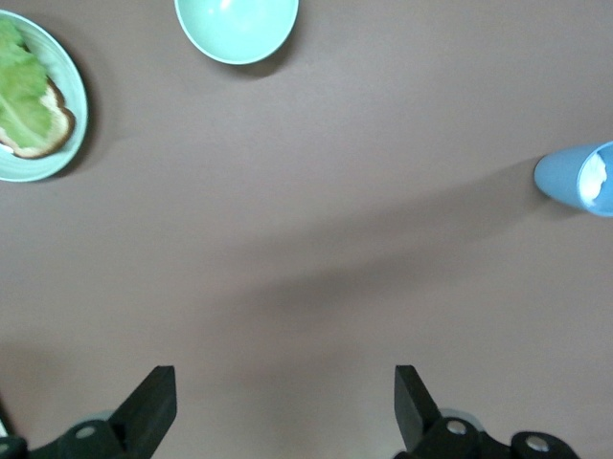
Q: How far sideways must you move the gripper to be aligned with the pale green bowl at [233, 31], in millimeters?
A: 81 to the left
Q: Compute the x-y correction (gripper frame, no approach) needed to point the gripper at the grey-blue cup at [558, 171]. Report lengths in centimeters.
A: 29.6 to the right, 11.0 up
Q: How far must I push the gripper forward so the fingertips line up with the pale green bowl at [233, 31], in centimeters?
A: 29.9
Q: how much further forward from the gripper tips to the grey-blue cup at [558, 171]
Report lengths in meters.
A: 0.269
